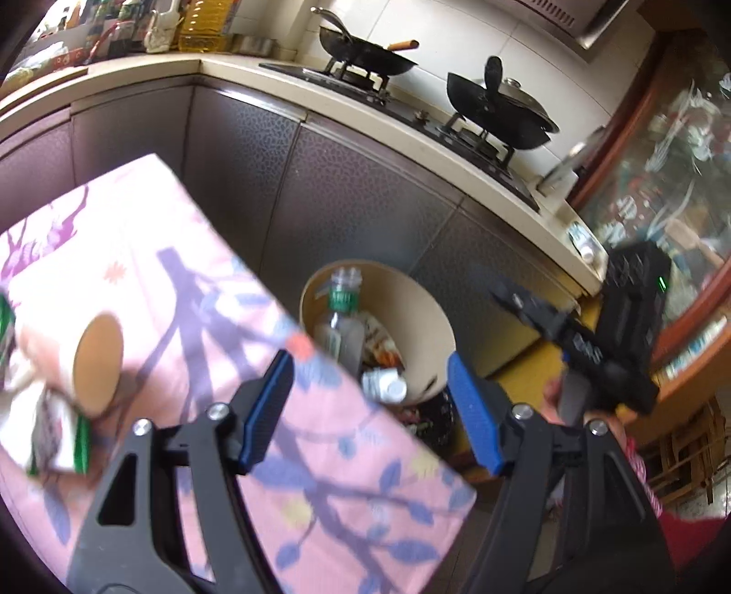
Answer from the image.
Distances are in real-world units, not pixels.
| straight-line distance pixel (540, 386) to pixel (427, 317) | 42 centimeters |
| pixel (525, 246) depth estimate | 52 centimeters |
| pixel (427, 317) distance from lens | 42 centimeters |
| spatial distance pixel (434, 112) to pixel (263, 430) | 106 centimeters |
